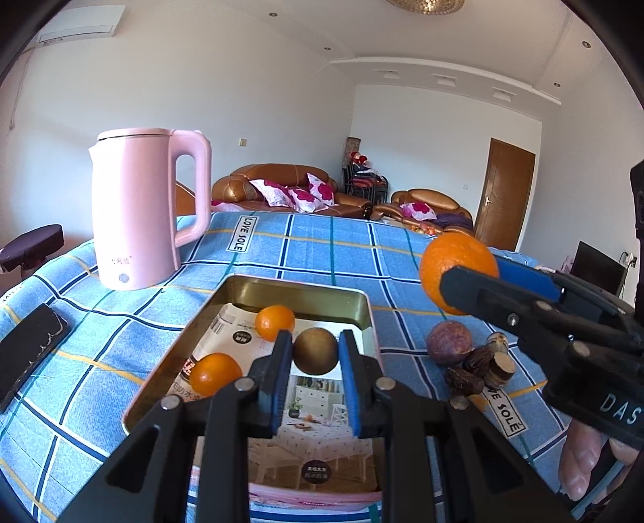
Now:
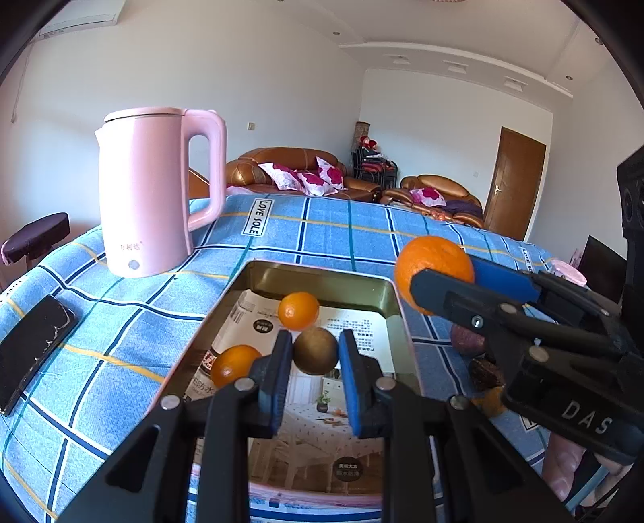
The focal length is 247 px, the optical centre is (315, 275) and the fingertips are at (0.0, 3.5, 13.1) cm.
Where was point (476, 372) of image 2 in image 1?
[451, 380]
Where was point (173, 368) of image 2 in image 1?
[152, 374]
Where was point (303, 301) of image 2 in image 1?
[278, 314]
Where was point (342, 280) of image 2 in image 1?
[320, 294]
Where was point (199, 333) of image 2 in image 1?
[178, 342]
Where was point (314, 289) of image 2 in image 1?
[292, 303]
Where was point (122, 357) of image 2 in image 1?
[110, 363]
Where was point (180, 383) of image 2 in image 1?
[160, 387]
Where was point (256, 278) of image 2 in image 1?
[237, 292]
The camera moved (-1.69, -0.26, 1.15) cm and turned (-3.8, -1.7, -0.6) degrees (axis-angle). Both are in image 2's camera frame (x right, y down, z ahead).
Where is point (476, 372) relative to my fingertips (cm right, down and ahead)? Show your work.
Same point in image 1: (451, 380)
Lens distortion: too large to triangulate
Depth ≈ 17.1 cm
Right of the camera ≈ 14.2 cm
Down from the camera ≈ 8.6 cm
Offset = (right, down, depth) - fingertips = (14.2, 8.6, 17.1) - (0.0, 3.5, 13.1) = (14.2, 5.1, 4.0) cm
Between the fingers? no
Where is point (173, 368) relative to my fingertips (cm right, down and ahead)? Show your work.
Same point in image 1: (152, 374)
Lens distortion: too large to triangulate
Depth ≈ 11.5 cm
Right of the camera ≈ -8.0 cm
Down from the camera ≈ 5.3 cm
Offset = (right, down, depth) - fingertips = (-8.0, 5.3, 11.5) - (0.0, 3.5, 13.1) = (-8.0, 1.8, -1.6) cm
Between the fingers? no
